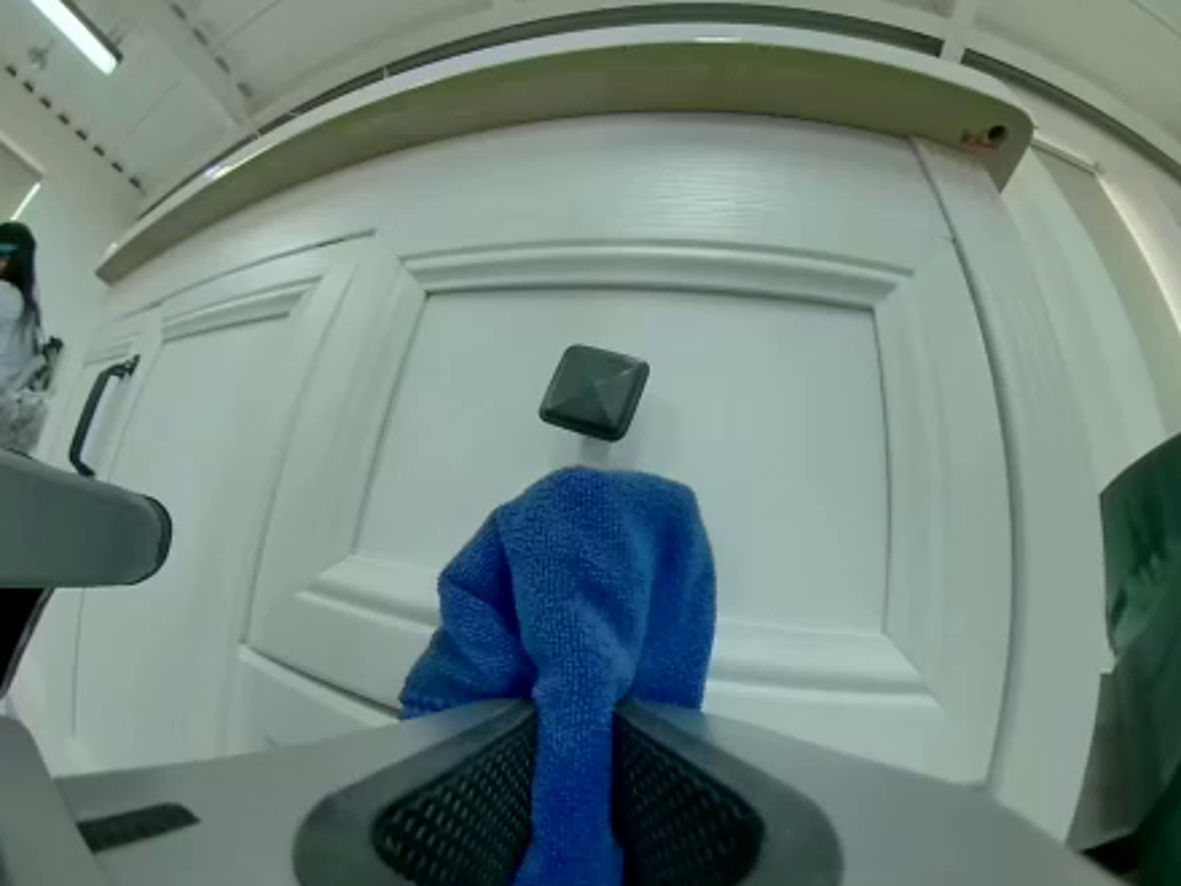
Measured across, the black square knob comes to 0.03 m.
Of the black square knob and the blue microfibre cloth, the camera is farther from the black square knob.
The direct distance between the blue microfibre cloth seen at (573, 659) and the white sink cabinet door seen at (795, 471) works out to 0.09 m.
